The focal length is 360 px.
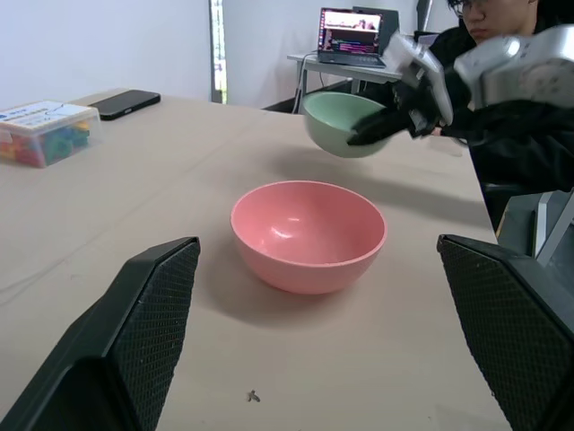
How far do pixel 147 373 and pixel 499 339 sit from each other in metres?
0.074

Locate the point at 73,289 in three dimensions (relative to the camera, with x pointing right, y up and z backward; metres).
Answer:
(-0.180, -0.061, -0.294)

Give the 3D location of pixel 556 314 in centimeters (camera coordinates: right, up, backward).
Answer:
(4.7, -1.7, -6.1)

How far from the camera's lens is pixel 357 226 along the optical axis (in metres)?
0.348

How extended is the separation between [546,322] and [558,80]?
14.99 inches

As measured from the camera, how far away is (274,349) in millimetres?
251

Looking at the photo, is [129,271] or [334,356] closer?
[129,271]

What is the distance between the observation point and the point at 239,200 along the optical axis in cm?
33.4

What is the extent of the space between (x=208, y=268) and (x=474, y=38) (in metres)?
0.862

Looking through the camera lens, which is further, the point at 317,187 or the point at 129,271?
the point at 317,187

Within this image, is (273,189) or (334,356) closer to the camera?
(334,356)

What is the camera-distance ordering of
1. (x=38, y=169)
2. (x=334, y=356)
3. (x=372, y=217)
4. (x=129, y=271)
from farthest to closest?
(x=38, y=169) > (x=372, y=217) > (x=334, y=356) > (x=129, y=271)

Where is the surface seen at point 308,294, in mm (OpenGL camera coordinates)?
(18, -66, -303)

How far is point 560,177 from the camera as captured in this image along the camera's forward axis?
0.809m

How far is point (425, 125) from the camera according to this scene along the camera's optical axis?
39.3cm

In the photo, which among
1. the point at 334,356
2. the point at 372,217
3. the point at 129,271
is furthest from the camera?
the point at 372,217

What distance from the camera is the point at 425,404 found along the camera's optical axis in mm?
225

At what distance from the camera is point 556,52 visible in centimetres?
32.7

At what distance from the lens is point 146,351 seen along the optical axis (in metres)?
0.067

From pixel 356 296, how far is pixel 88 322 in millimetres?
263

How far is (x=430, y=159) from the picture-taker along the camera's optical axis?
2.028 ft

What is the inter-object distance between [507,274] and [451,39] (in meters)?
1.025

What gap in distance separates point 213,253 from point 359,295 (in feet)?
0.466
